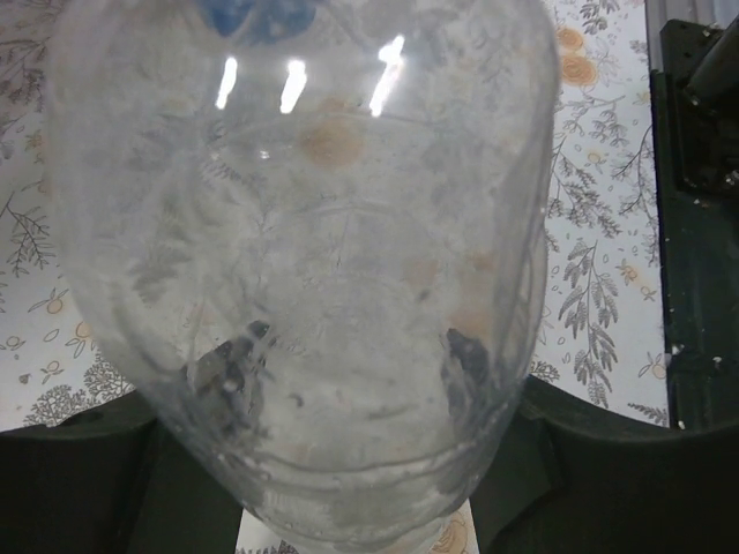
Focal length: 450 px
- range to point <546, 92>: 35 cm.
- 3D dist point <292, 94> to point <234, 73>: 4 cm.
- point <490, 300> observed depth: 26 cm.
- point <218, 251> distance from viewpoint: 26 cm.
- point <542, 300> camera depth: 28 cm.
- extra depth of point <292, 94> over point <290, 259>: 4 cm.
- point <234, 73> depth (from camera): 29 cm.
